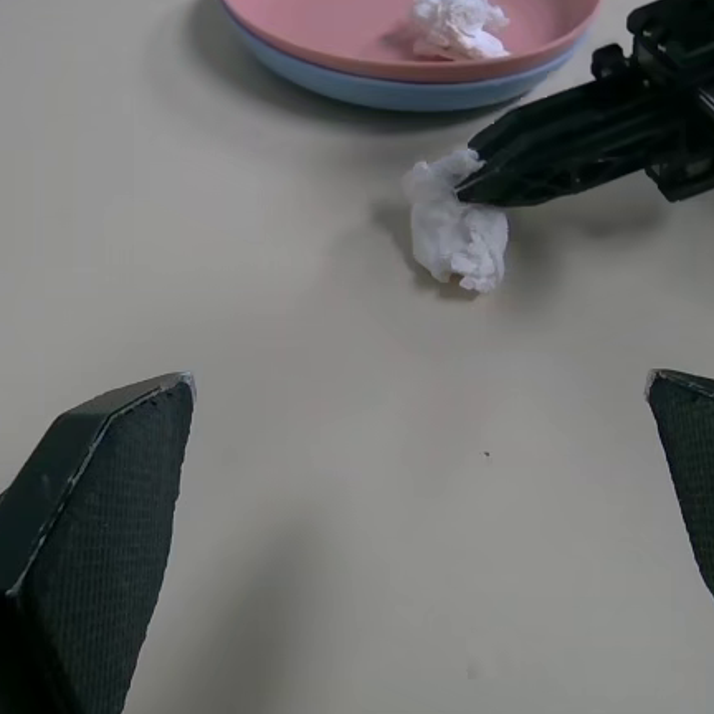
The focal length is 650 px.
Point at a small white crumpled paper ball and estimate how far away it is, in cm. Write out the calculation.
Pixel: (456, 237)
Opposite edges: (448, 154), (467, 290)
Apparent size = √((467 - 448)² + (290 - 154)²) = 137 px
Physical size ≈ 4.9 cm
Depth = focal length × physical size / apparent size = 650 × 4.9 / 137 = 23.2 cm
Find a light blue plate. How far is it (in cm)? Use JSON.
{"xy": [395, 95], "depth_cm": 27.4}
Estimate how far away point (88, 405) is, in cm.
8.2
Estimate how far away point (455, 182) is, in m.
0.229
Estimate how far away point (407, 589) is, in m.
0.164
